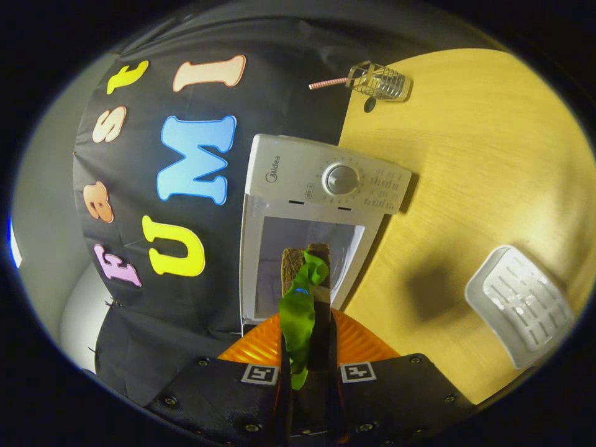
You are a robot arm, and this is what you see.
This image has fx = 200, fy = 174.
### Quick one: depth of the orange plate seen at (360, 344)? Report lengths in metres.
about 0.082 m

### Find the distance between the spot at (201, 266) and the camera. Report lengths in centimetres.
about 82.6 cm

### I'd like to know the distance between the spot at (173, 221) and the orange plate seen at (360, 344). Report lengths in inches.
about 33.2 in

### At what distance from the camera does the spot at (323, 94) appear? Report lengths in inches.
about 22.4 in

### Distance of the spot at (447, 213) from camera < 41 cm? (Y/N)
Y

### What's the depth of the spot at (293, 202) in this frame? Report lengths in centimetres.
about 27.0 cm

